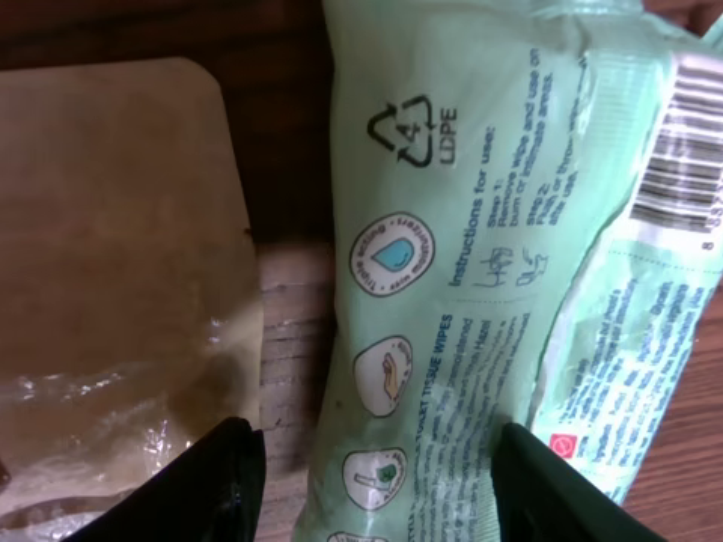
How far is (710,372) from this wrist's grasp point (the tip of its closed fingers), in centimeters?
9.9

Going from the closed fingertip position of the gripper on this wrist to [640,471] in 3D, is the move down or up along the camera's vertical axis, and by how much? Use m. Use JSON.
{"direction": "down", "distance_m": 0.026}

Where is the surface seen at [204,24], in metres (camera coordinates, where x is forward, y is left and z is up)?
(0.075, 0.024, 0.037)

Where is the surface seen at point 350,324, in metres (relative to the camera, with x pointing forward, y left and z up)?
(0.075, 0.002, -0.008)

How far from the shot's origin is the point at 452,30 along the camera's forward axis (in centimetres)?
6.2

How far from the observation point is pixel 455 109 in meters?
0.064

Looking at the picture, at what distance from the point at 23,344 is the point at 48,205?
2.1cm

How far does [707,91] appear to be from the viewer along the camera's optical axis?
0.229 ft

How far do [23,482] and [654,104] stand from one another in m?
0.117

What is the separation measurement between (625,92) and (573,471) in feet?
0.181

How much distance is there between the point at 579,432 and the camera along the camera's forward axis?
0.093m

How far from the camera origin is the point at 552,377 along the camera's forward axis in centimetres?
8.6

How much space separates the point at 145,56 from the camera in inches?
2.96

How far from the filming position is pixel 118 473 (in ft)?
0.301

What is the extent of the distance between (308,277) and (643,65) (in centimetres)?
6.5

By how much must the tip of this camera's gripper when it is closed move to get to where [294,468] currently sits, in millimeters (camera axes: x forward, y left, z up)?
(22, 18, -13)

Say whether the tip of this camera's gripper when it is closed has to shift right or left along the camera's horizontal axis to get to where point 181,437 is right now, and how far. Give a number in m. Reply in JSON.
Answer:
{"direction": "left", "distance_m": 0.036}

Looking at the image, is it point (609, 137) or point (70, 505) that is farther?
point (70, 505)

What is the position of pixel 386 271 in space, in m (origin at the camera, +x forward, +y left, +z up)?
(0.070, -0.004, 0.000)

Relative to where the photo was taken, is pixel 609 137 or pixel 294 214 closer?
pixel 609 137

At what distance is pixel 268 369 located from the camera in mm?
103

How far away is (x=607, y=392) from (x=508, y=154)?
5.1 centimetres

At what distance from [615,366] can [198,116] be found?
0.083m

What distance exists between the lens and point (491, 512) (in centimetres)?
9.6
